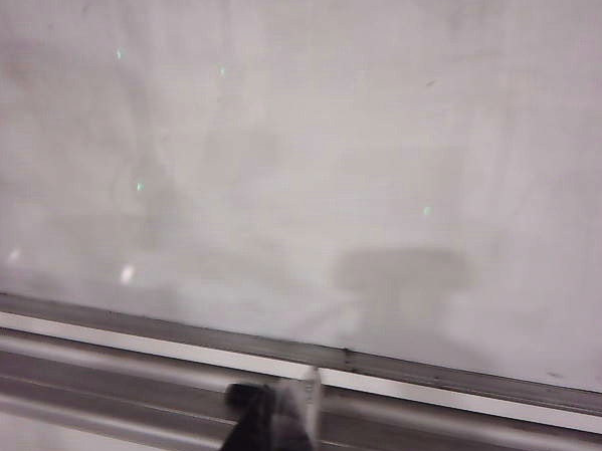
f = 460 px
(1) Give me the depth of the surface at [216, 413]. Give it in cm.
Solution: The surface at [216, 413] is at a depth of 32.3 cm.
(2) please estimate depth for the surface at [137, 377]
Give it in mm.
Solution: The camera is separated from the surface at [137, 377] by 354 mm.
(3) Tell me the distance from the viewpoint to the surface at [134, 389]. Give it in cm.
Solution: Measured from the camera, the surface at [134, 389] is 34.4 cm away.
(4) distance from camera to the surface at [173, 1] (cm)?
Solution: From the lens, the surface at [173, 1] is about 25.3 cm away.
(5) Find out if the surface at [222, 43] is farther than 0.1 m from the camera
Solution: yes
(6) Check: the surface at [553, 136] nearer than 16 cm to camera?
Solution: no
